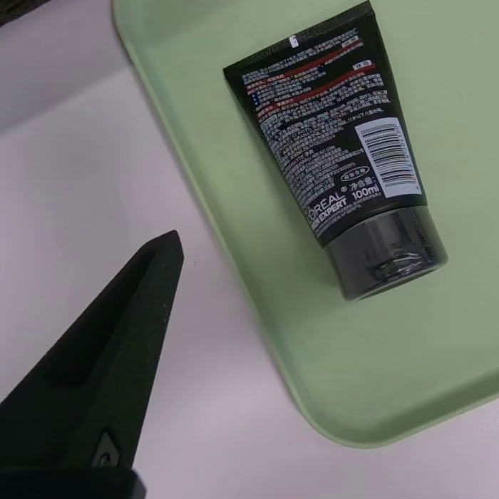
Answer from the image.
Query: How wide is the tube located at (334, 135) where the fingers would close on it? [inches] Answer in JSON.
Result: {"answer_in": 2.2}
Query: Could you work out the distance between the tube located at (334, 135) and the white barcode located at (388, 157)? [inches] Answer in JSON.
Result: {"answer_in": 1.0}
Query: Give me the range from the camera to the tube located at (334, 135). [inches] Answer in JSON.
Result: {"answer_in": 7.7}
